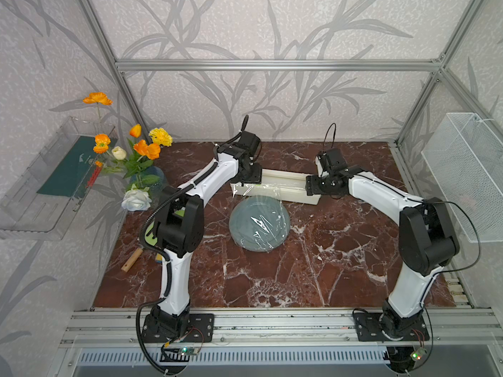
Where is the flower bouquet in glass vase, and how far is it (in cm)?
(139, 166), 85.4 cm
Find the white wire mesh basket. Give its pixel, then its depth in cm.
(498, 204), 61.7 cm
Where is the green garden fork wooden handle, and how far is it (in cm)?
(135, 255), 87.0 cm
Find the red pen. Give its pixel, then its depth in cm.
(95, 174), 70.8 cm
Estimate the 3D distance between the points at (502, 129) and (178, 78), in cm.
107.6
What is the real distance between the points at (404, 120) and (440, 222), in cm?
80.2
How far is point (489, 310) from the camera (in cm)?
78.8
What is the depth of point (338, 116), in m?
1.18
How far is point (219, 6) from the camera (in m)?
0.83
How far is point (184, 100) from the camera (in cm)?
109.9
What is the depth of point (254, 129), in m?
1.22
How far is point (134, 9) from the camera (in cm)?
83.1
